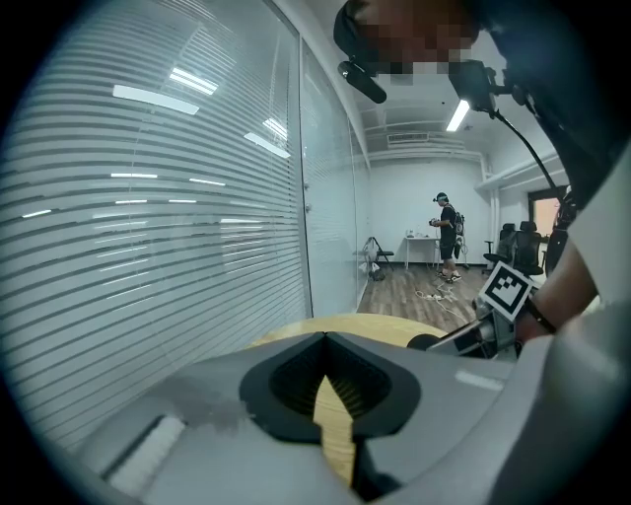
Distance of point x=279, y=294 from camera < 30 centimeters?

no

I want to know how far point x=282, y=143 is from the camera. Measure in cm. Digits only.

48.8

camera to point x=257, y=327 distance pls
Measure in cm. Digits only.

40.3

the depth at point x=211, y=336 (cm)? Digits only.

27.1

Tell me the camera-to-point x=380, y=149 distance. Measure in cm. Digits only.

290.6

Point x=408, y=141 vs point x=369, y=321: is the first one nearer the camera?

no

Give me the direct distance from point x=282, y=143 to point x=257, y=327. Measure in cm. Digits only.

65.4

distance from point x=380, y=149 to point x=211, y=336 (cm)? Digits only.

409.3

